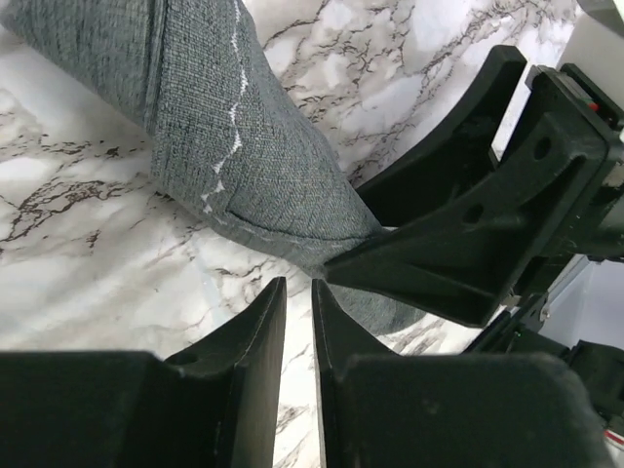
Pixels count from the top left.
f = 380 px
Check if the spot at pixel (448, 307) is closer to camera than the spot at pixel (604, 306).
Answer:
Yes.
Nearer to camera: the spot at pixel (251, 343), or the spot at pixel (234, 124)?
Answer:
The spot at pixel (251, 343) is the nearer one.
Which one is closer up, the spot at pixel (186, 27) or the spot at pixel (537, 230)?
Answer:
The spot at pixel (186, 27), by the look of it.
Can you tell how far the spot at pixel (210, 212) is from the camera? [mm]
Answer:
The spot at pixel (210, 212) sits about 152 millimeters away.
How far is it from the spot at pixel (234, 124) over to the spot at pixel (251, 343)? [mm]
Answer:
Around 78 millimeters.
